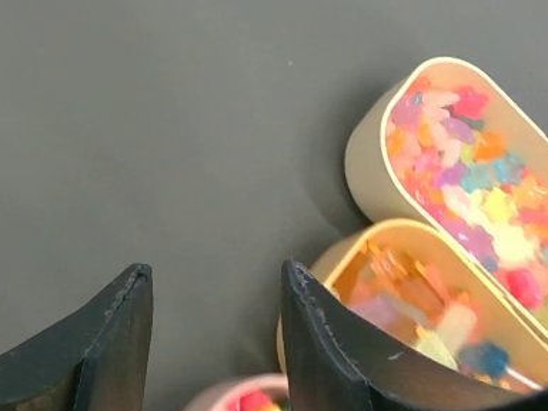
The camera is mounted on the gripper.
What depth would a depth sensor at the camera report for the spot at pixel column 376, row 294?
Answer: 28.8 cm
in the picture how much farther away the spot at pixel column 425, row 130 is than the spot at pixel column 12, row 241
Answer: 8.0 cm
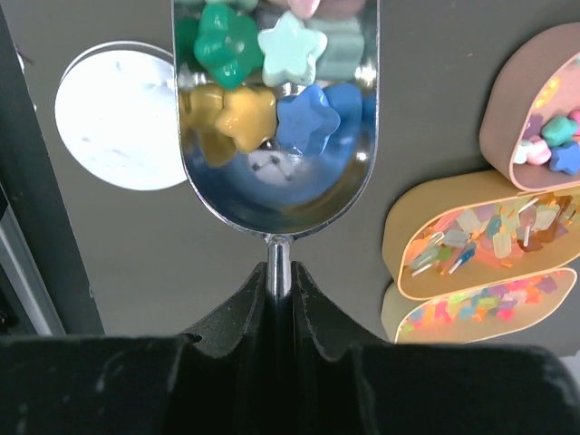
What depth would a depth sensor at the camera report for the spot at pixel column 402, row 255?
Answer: 26.6 cm
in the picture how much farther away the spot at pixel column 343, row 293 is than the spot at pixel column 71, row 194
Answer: 12.7 cm
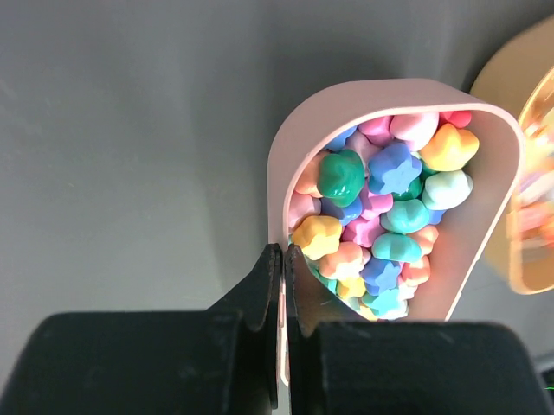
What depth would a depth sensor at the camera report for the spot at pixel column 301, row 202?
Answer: 15.4 cm
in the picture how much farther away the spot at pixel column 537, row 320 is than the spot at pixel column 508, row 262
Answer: 15.7 cm
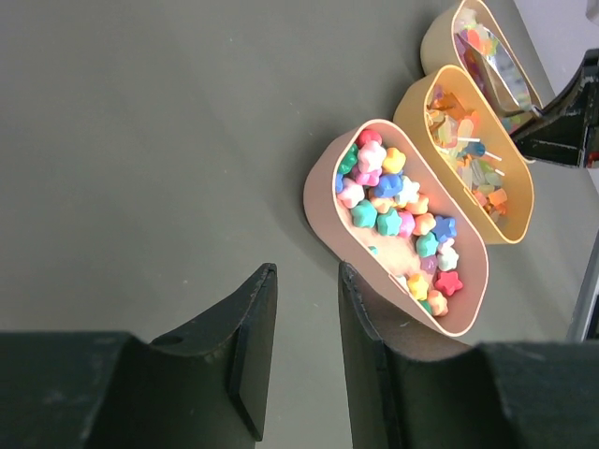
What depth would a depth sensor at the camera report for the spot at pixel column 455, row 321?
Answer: 31.6 cm
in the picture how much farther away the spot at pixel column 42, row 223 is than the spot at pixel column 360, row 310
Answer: 8.9 cm
